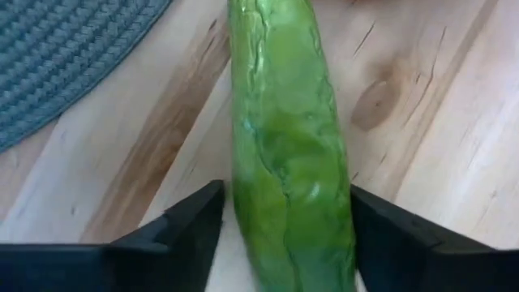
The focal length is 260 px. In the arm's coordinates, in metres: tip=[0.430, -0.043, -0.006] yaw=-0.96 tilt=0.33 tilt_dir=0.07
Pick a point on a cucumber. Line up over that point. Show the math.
Cucumber: pixel (290, 181)
Spot straight below the gripper: (285, 194)
Offset right in the image ~ -0.006 m
Offset up in the image ~ 0.012 m
Image right, in the arm's axes = (cos(yaw), sin(yaw)) = (cos(-0.96), sin(-0.96)) = (0.574, -0.819)
Image up, in the arm's axes = (-sin(yaw), cos(yaw)) = (0.819, 0.574)
Move = offset right * image right + offset up * image up = -0.006 * (0.574, -0.819) + 0.012 * (0.819, 0.574) = (0.006, 0.012) m
Target = tip + move = (0.430, -0.043) + (0.006, 0.012) = (0.436, -0.031) m
Length of the move = sqrt(0.006**2 + 0.012**2) = 0.013 m
Already lined up (within 0.02 m)? 0.013 < 0.02, so yes
